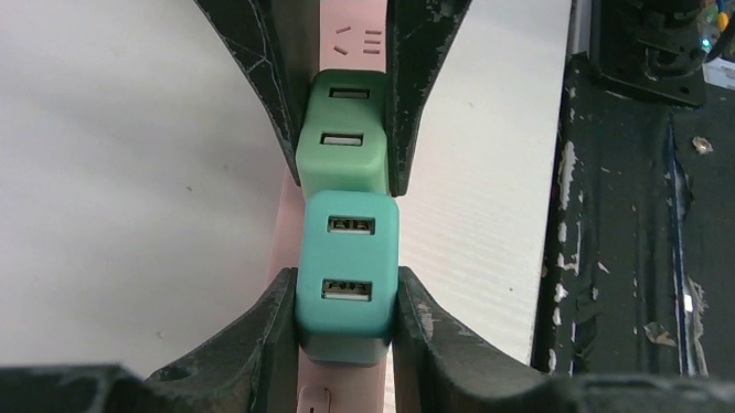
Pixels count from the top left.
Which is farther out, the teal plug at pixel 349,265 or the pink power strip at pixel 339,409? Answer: pink power strip
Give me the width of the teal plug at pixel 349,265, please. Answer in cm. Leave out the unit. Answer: 2.5
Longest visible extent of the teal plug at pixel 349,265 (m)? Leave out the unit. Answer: 0.046
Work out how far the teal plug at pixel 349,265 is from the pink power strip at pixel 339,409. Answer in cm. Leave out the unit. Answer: 5.3
